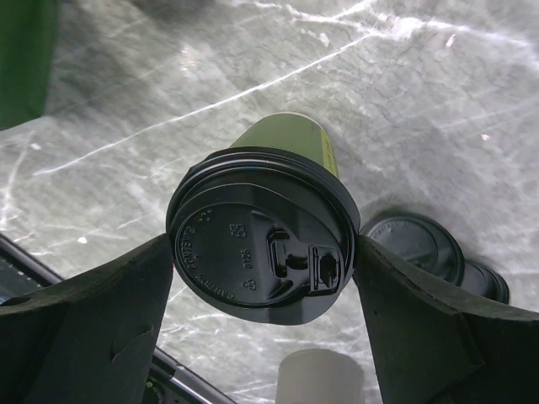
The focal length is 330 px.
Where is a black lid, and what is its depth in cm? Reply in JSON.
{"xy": [413, 236], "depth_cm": 28.5}
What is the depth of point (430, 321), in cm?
7.5
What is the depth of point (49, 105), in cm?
28.5
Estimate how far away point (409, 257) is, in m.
0.291
